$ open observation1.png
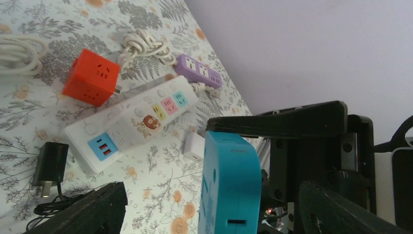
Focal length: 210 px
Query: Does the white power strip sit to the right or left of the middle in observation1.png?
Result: left
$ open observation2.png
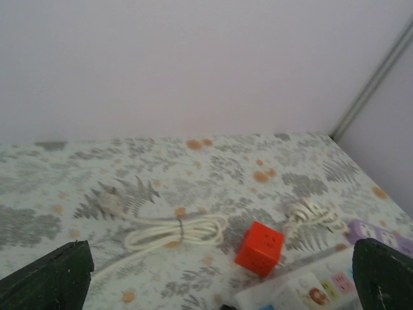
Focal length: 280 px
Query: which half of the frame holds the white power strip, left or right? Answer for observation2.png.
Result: right
